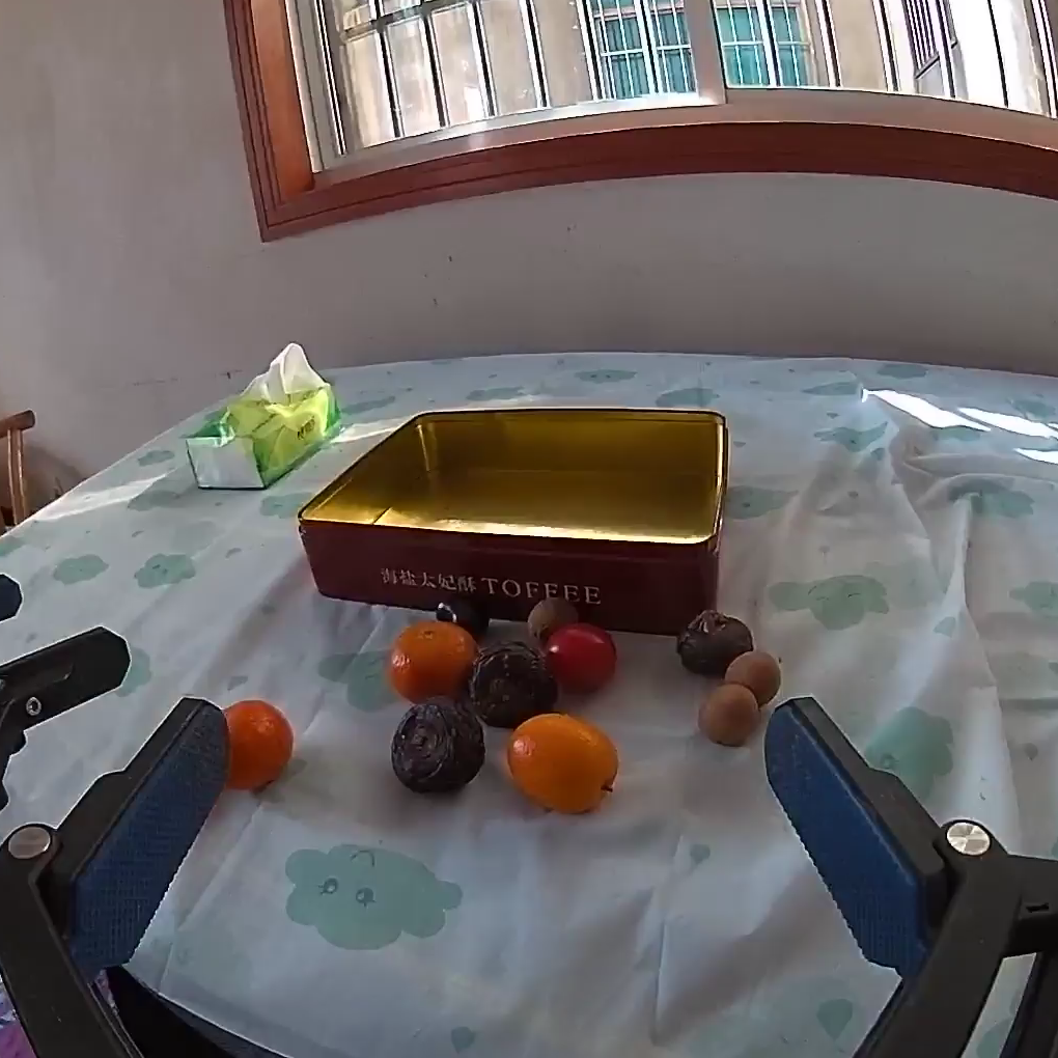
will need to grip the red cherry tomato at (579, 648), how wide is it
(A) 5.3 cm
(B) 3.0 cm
(B) 3.0 cm
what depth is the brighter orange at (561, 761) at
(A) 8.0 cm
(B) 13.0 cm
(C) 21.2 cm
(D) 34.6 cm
(C) 21.2 cm
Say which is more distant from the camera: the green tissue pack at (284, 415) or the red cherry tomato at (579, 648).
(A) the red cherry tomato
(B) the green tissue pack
(B) the green tissue pack
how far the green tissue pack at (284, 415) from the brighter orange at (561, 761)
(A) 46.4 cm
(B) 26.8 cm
(A) 46.4 cm
